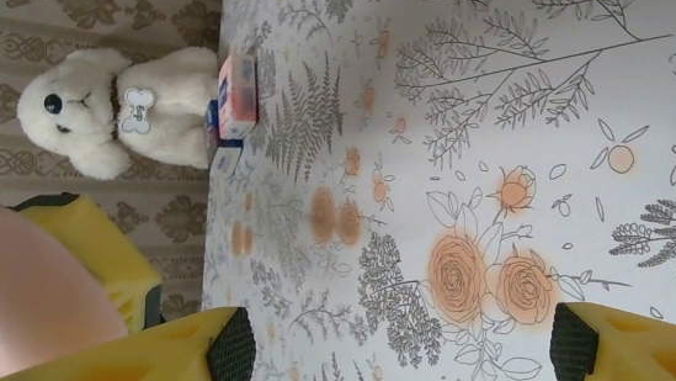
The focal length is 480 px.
Before approaching the case at (42, 299), how far must I move horizontally and vertically to be lined up?
Answer: Left: 6.6 cm, up: 1.0 cm.
Camera-to-case at (42, 299) range?
Answer: 8.6 cm.
